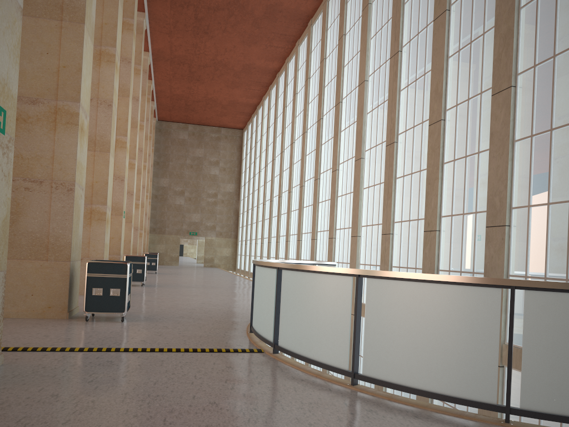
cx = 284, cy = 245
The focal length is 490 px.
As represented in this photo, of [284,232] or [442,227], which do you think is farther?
[284,232]

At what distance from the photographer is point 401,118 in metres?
18.6

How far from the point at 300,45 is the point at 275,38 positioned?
1.84m

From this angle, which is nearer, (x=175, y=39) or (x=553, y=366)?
(x=553, y=366)

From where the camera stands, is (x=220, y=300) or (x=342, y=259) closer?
(x=220, y=300)

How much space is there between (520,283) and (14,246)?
1165 centimetres

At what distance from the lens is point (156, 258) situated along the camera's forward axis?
37.8m

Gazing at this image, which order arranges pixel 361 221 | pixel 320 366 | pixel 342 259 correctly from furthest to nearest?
pixel 342 259 → pixel 361 221 → pixel 320 366

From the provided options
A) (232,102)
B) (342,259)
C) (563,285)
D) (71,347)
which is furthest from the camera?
(232,102)

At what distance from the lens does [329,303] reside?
791 centimetres

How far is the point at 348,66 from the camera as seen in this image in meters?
24.7

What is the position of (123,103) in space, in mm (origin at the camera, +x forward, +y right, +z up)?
(25620, -8411, 7427)

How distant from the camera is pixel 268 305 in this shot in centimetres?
994

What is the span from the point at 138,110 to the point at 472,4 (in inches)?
918

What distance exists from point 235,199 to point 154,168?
1039 centimetres

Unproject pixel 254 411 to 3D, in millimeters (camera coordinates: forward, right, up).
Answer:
(6007, -363, -2019)

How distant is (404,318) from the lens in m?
6.83

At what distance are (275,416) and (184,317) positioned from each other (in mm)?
8639

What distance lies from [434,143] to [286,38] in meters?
22.8

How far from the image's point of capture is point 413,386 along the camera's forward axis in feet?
21.9

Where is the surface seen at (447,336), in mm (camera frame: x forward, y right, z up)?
(6429, 2125, -1188)

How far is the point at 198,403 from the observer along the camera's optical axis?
6.20 meters

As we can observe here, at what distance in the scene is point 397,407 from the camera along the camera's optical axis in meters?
6.47
